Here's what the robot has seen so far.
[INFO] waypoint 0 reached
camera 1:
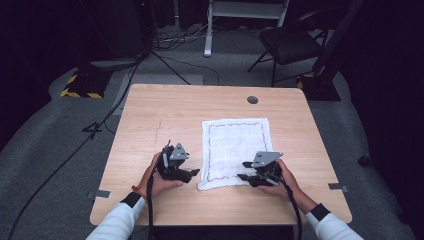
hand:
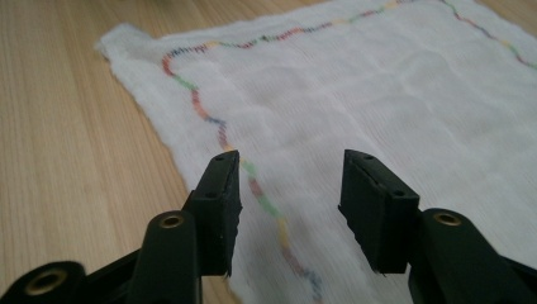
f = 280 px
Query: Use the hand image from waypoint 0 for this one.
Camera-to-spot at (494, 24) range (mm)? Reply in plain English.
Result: The depth is 228 millimetres.
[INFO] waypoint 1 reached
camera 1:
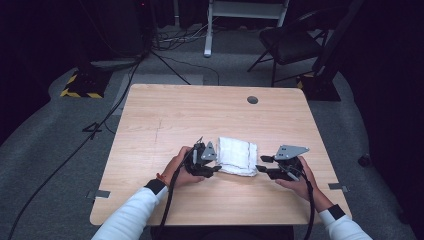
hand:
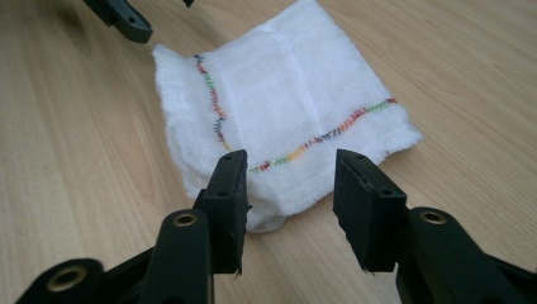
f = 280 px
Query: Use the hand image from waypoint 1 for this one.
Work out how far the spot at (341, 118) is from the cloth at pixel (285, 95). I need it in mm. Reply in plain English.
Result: Close to 36 millimetres.
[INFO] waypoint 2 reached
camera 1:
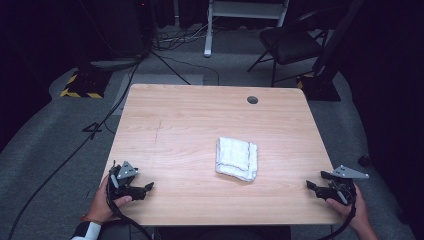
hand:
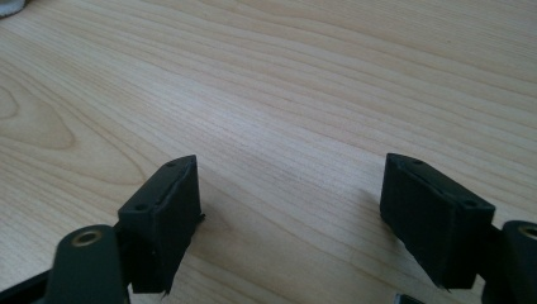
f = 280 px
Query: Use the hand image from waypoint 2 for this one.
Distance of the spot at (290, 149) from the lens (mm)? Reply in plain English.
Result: The spot at (290, 149) sits about 118 millimetres away.
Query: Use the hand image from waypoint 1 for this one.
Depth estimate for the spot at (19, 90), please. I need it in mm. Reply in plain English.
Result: 195 millimetres, roughly.
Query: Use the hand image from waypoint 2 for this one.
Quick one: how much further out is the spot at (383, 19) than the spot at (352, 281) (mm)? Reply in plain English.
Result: Just about 70 millimetres.
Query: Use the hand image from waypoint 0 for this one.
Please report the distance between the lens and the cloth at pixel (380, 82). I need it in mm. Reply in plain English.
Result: 183 millimetres from the camera.
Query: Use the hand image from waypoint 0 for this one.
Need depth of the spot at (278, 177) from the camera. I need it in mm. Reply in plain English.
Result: Depth: 144 millimetres.
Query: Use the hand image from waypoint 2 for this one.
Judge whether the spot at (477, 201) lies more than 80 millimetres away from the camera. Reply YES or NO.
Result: NO
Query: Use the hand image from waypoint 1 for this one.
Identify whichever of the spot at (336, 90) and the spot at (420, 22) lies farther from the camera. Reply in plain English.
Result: The spot at (420, 22), I'd say.
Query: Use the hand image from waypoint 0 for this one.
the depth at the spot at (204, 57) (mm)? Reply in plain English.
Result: 181 millimetres from the camera.
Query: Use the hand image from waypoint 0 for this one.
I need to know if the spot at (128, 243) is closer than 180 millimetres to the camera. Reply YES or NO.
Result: YES
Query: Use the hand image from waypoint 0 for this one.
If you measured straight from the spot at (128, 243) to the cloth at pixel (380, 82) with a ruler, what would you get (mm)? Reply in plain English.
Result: Somewhere around 173 millimetres.
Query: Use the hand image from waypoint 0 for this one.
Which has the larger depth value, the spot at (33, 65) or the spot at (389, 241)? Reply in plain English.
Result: The spot at (33, 65) sits farther back.
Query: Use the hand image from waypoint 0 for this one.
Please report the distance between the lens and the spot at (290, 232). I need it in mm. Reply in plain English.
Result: About 132 millimetres.
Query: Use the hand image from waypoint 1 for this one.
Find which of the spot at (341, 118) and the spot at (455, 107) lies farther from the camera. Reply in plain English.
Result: The spot at (455, 107), by depth.
